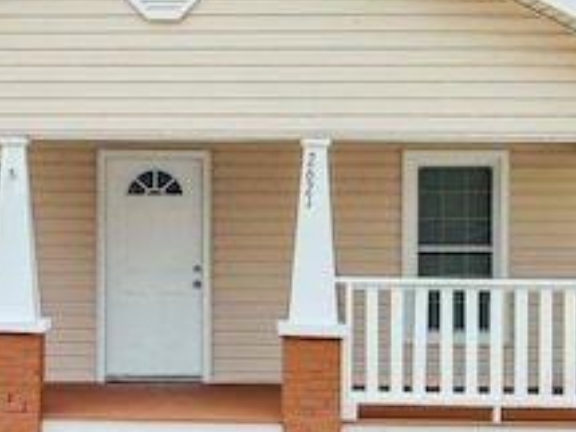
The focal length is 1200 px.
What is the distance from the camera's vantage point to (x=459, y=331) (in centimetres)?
1075

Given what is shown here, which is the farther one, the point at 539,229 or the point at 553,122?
the point at 539,229

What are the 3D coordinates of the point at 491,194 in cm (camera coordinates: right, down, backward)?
(178, -19, -1074)

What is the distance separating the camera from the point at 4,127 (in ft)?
28.4

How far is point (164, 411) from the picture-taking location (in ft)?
30.1

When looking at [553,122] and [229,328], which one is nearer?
[553,122]

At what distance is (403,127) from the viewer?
8903mm

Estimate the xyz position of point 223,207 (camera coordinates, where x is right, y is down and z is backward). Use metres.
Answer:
(-0.57, -0.07, -10.57)

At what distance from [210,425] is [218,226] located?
230cm

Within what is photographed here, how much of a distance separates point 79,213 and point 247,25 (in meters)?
2.64

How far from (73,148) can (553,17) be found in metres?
4.21

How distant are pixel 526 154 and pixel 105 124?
3.96 m

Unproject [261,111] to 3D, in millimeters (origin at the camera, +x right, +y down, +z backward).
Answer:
(-202, -766, -8803)

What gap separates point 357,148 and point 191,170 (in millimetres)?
1472

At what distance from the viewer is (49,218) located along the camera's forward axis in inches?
412

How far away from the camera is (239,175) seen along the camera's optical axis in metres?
10.6

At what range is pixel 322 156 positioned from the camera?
28.7 feet

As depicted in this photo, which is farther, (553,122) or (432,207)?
(432,207)

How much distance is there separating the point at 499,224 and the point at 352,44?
2640mm

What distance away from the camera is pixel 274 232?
34.8 feet

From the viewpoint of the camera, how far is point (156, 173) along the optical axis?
10.5 m
